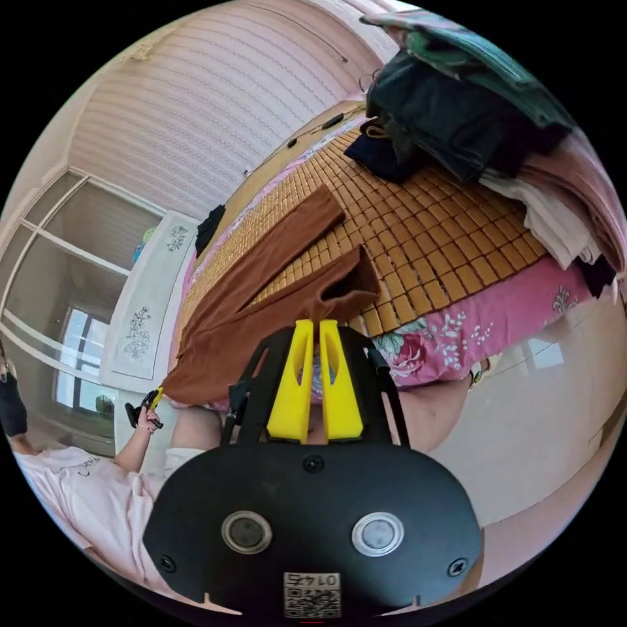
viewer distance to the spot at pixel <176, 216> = 1.415m
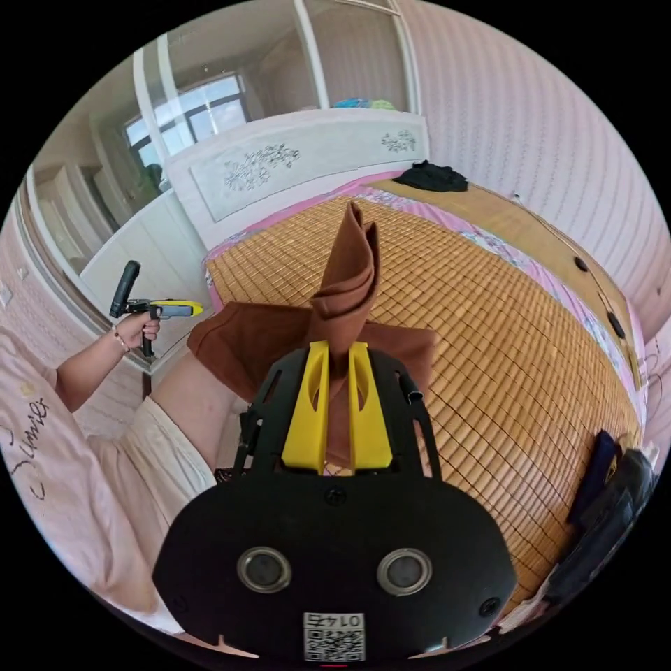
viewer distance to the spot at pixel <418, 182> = 0.880m
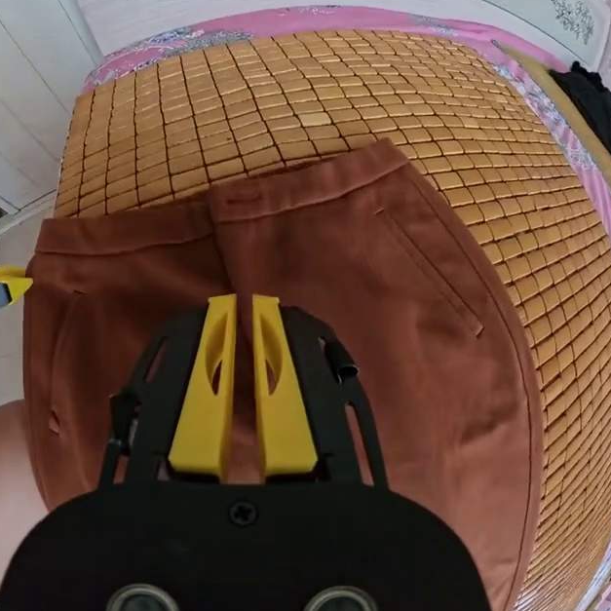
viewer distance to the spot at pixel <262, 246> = 0.191m
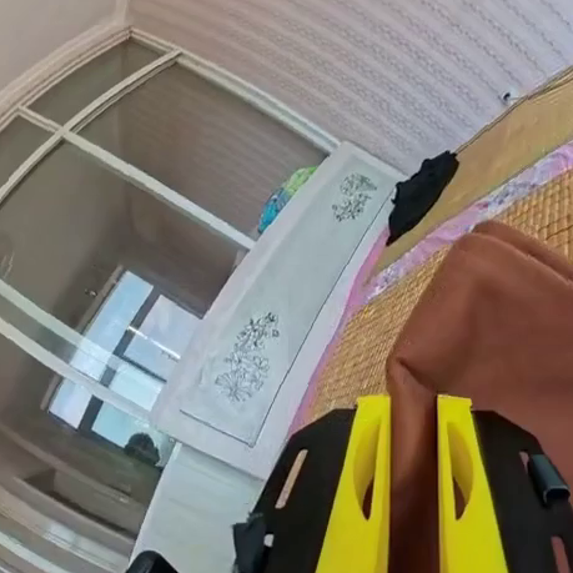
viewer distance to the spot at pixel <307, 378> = 1.408m
